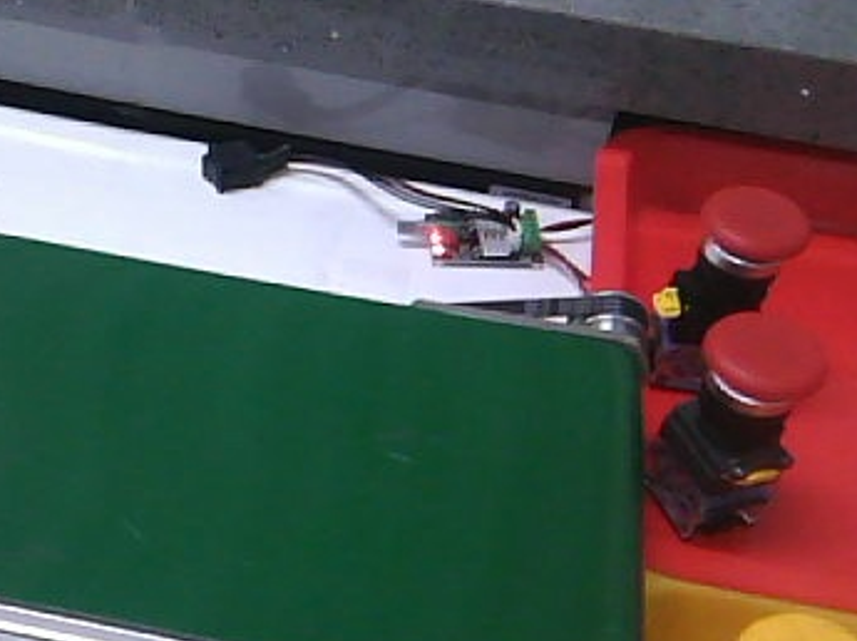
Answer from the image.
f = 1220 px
Question: Grasp planning: width of the red button located at [751, 222]?
1) 4 centimetres 2) 6 centimetres
Answer: 1)

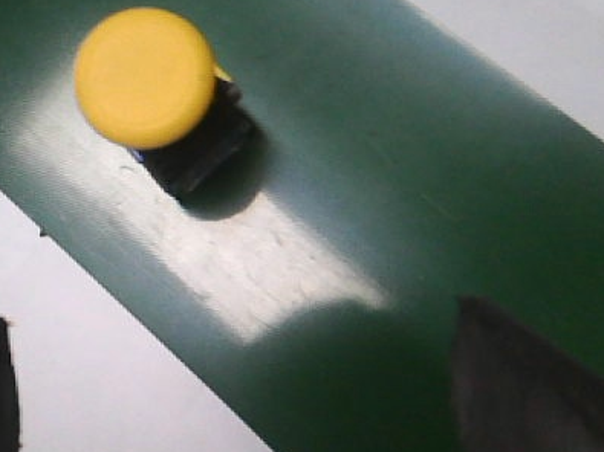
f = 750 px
Question: Grasp planning: width of the yellow button? A rough figure will do.
Answer: 4 centimetres

